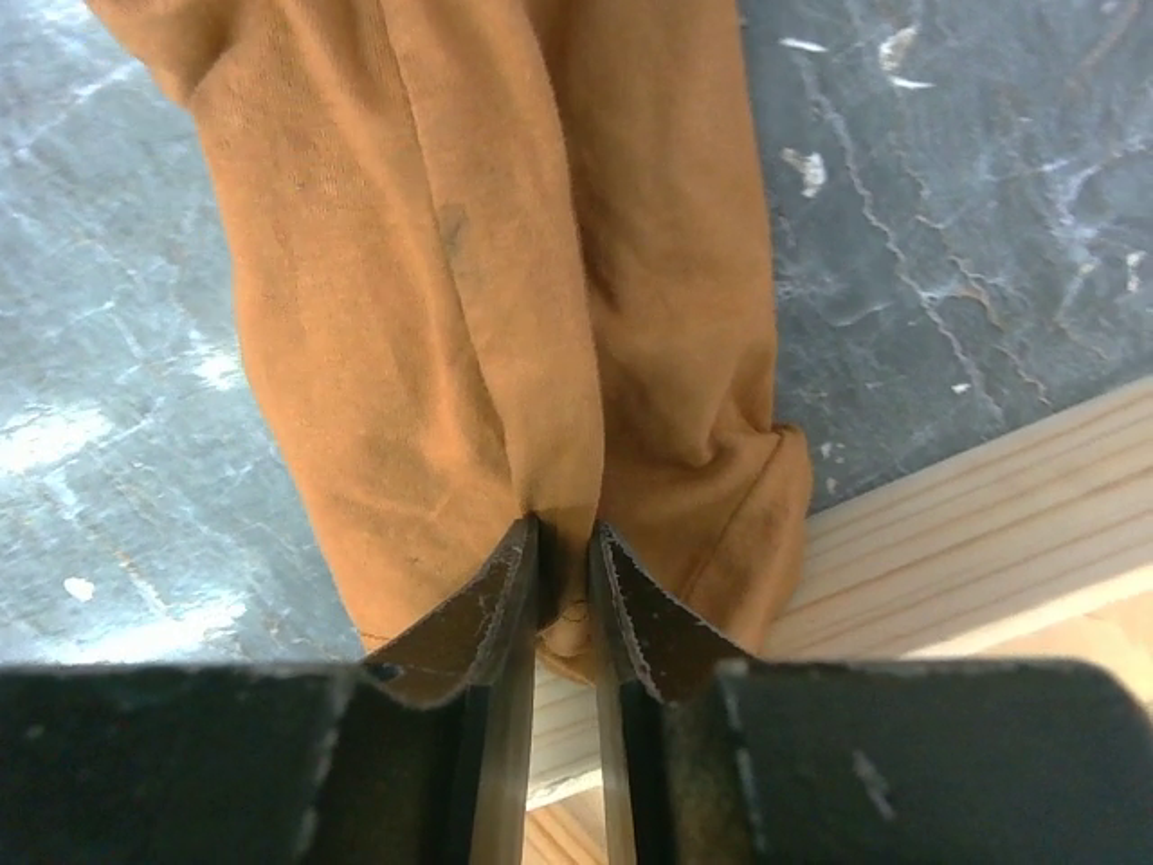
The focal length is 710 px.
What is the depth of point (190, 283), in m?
0.15
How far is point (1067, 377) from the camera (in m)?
0.16
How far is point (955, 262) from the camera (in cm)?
14.9
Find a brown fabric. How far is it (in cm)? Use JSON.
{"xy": [494, 202], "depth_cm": 10.6}
